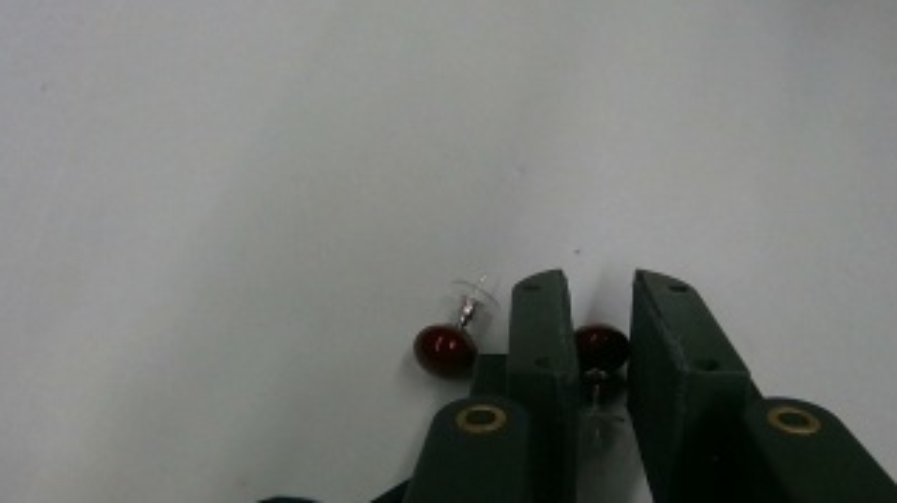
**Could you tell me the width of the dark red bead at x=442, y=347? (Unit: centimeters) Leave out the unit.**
1.1

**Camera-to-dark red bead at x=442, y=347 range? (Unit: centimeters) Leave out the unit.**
10.9

